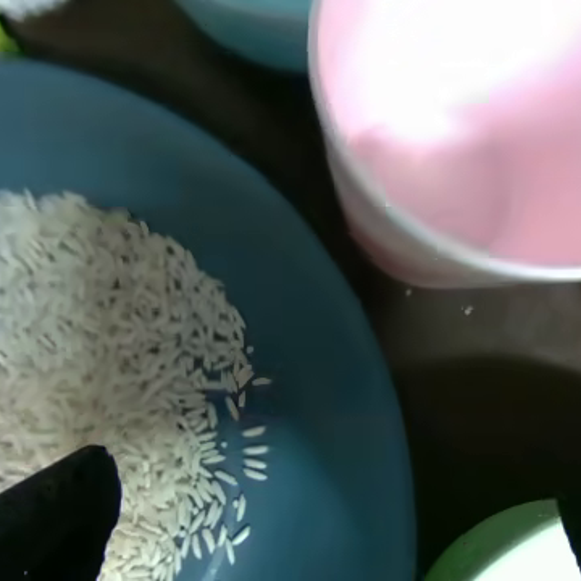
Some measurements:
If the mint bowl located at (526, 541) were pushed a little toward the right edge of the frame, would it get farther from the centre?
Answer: yes
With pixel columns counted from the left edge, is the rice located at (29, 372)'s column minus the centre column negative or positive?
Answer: negative
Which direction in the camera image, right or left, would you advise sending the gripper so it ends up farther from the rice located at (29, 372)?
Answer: right
